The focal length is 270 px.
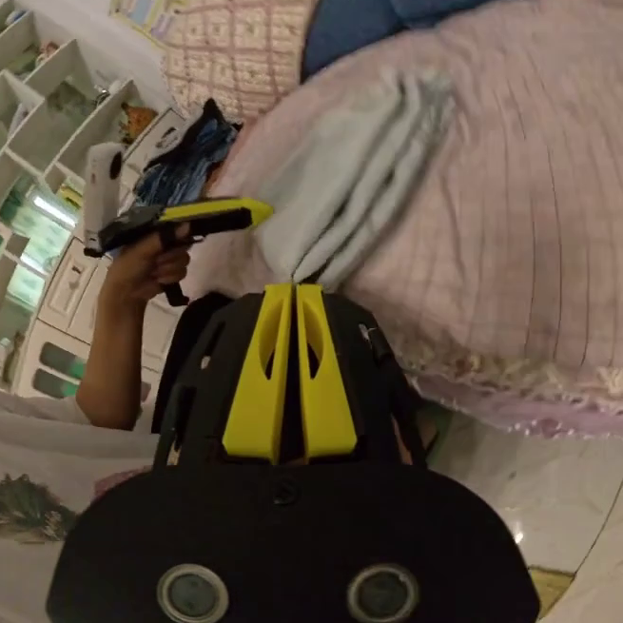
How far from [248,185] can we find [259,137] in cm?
42.3

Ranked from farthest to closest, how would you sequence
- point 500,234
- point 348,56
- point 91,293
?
point 91,293 > point 348,56 > point 500,234

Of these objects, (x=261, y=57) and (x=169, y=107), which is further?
(x=169, y=107)

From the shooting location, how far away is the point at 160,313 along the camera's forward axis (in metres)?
2.183

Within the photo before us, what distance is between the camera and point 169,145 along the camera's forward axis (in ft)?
3.549

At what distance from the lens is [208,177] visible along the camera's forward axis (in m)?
1.260

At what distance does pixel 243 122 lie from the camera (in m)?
1.222

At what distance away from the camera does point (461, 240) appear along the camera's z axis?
250 millimetres

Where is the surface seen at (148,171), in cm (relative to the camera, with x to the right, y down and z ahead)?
(-83.5, -70.2, 111.2)

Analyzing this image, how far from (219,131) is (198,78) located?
41.3 cm

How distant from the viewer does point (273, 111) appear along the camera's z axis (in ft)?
3.442

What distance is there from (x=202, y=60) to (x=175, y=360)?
5.021ft

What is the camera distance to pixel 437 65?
15.78 inches

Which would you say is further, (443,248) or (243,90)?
(243,90)

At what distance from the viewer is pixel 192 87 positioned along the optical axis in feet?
3.865

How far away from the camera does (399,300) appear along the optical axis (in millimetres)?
270

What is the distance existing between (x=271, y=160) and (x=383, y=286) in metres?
0.696

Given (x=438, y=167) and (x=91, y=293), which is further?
(x=91, y=293)

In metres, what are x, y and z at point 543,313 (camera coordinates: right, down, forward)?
(0.190, 0.005, 0.173)

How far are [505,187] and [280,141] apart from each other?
79.7cm

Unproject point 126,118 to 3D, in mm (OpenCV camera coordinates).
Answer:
(-1881, -1911, 1885)

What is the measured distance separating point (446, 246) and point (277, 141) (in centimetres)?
82.2

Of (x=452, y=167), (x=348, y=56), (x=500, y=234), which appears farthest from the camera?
(x=348, y=56)
